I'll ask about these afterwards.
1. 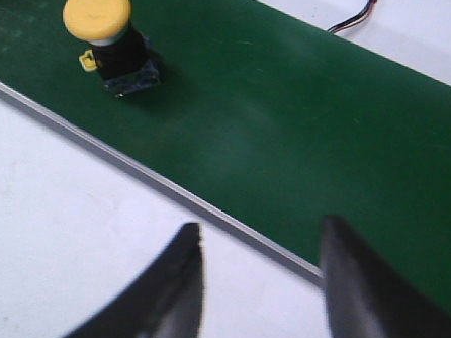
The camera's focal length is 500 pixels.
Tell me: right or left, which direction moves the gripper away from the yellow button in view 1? right
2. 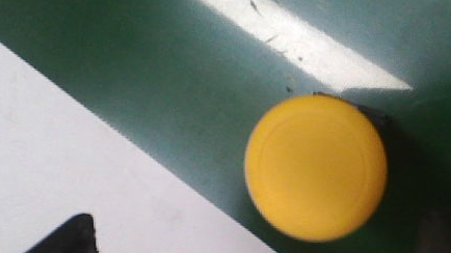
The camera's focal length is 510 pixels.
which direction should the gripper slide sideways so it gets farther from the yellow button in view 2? left
